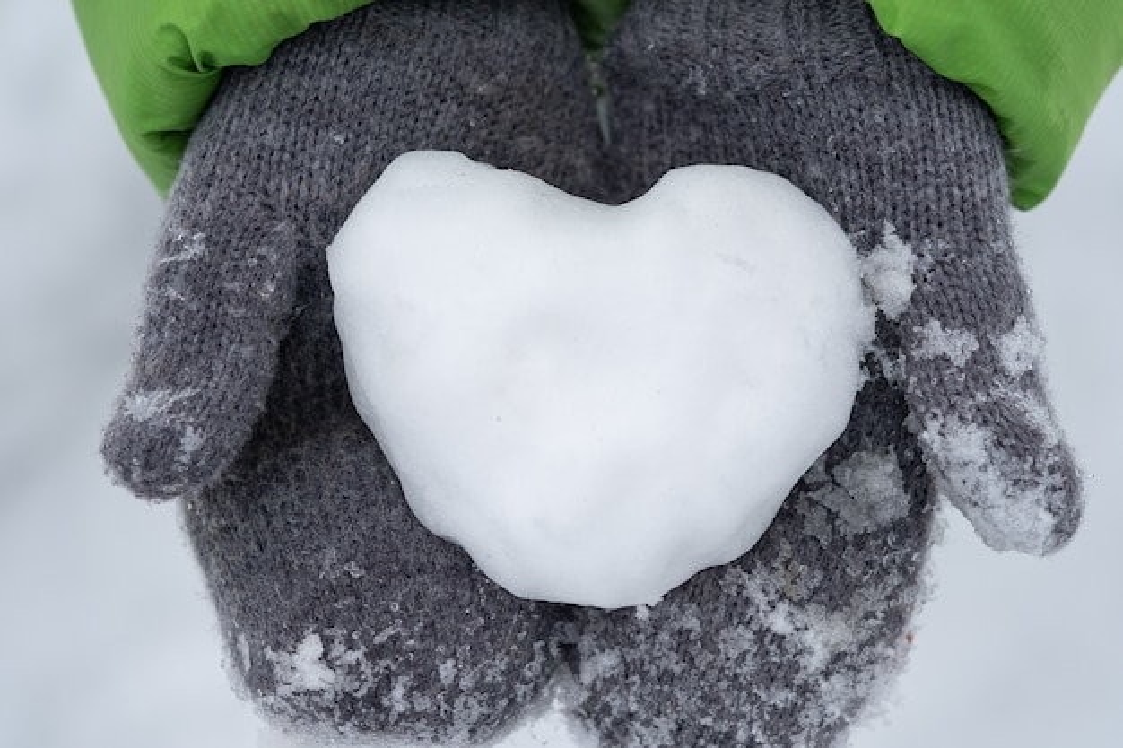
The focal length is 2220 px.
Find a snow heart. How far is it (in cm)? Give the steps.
Position in the image: (598, 363)
Endpoints: (339, 330), (851, 390)
Size in pixels = √((851 − 339)² + (390 − 330)²) = 516 px
Actual size ≈ 13.2 cm
Distance from the camera = focal length × actual size / size in pixels = 2220 × 13.2 / 516 = 56.8 cm
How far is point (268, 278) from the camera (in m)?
0.572
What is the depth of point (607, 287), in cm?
57.1
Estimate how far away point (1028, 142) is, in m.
0.606
